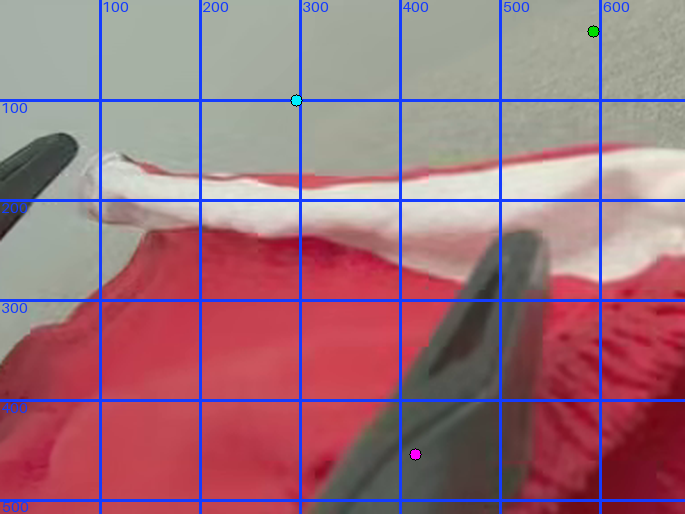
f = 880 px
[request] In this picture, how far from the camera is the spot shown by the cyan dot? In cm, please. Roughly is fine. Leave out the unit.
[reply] 80
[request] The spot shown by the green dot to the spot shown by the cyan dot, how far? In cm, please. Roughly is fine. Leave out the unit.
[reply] 53
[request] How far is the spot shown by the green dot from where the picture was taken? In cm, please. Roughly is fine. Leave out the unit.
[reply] 29
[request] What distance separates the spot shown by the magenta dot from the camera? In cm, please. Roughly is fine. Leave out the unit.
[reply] 8
